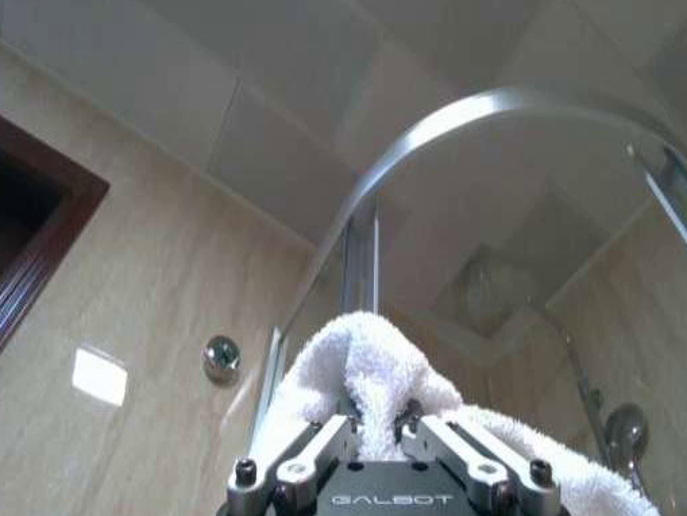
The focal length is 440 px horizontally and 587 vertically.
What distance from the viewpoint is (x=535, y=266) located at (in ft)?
4.477

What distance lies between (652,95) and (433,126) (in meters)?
0.742

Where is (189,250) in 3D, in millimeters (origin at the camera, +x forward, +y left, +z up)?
(1264, 436, 16)

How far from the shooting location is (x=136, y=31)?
1242mm

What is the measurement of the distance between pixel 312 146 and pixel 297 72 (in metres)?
0.175

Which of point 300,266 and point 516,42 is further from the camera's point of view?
point 300,266

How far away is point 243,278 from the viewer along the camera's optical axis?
131.7 centimetres

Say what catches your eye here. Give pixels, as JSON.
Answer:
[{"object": "towel", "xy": [358, 361]}]

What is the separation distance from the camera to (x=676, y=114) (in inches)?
47.60

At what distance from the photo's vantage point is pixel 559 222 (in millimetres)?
1374

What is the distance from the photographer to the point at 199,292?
120.8 centimetres

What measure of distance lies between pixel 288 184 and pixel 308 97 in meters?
0.231

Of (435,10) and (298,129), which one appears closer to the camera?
(435,10)

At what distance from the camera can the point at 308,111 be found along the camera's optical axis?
4.308 feet

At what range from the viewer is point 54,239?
3.451 ft

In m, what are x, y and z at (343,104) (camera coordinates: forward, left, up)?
(1.296, -0.002, 0.337)

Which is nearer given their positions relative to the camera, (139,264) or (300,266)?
(139,264)

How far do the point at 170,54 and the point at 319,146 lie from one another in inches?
18.16
